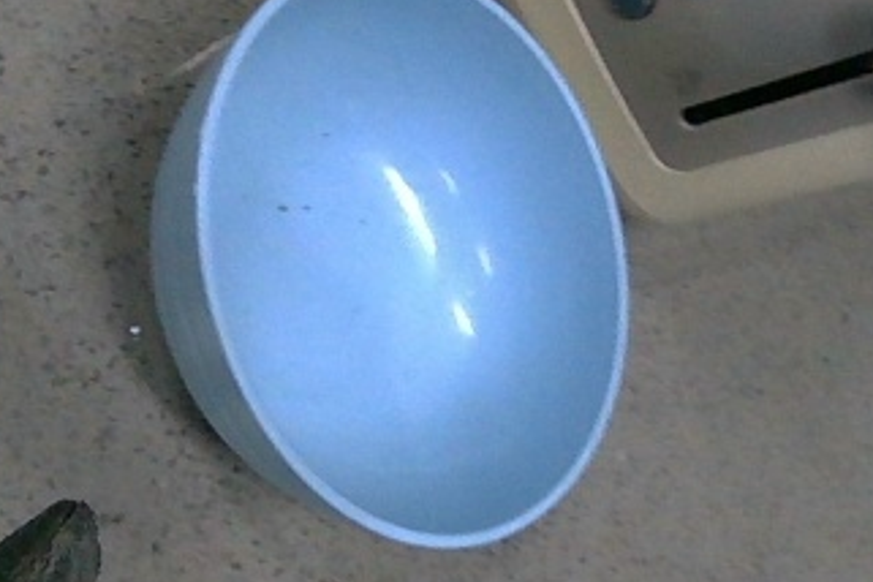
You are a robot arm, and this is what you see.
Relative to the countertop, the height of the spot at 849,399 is 0 centimetres.
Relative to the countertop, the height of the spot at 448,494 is 4 centimetres.
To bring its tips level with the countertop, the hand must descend 15 centimetres.
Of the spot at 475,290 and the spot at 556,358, the spot at 475,290 is lower.
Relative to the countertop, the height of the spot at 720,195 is 5 centimetres.
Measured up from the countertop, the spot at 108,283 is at 0 centimetres.
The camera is 22 centimetres above the countertop.
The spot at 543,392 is 4 centimetres above the countertop.
